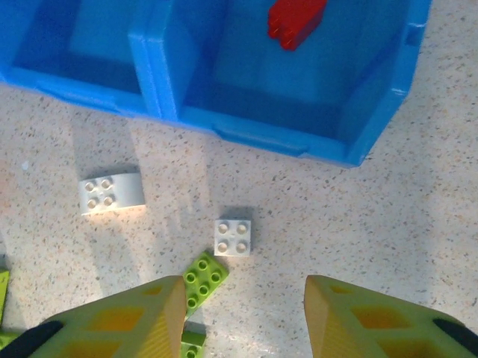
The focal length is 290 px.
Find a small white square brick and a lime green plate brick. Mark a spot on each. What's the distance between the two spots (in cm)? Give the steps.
Small white square brick: at (231, 233), depth ≈ 25.4 cm
Lime green plate brick: at (206, 274), depth ≈ 26.5 cm
Offset in the image plane ≈ 4.6 cm
Depth offset = 26.5 - 25.4 = 1.1 cm
Distance = sqrt(offset in the image plane^2 + depth offset^2) = sqrt(4.6^2 + 1.1^2) = 4.7 cm
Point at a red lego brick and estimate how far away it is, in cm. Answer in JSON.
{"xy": [293, 20], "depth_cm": 23.9}
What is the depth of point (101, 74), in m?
0.29
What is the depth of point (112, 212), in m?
0.29
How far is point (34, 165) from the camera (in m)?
0.30
